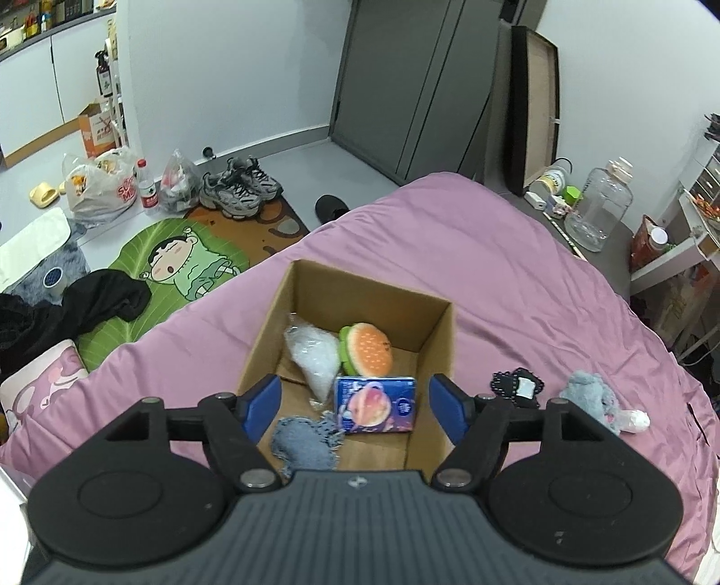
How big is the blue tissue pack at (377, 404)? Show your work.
True span: about 7.3 cm
Edge pixels: (335, 404), (415, 404)
Apparent span = 415 - 335 = 80 px
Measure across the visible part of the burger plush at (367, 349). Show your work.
True span: about 5.0 cm
Edge pixels: (340, 350), (391, 349)
Apparent span = sqrt((391 - 340)^2 + (350 - 349)^2) = 51 px
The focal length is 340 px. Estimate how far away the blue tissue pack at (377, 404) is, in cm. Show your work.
Distance = focal length * true span / apparent span = 340 * 7.3 / 80 = 31.0 cm
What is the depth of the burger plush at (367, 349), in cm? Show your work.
Distance = focal length * true span / apparent span = 340 * 5.0 / 51 = 33.3 cm
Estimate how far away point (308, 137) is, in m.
1.467
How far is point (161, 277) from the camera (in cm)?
88.7
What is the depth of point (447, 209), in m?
0.527
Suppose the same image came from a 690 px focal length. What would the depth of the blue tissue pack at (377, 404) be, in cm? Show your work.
Distance = focal length * true span / apparent span = 690 * 7.3 / 80 = 63.0 cm
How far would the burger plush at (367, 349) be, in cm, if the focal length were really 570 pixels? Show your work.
Distance = focal length * true span / apparent span = 570 * 5.0 / 51 = 55.9 cm
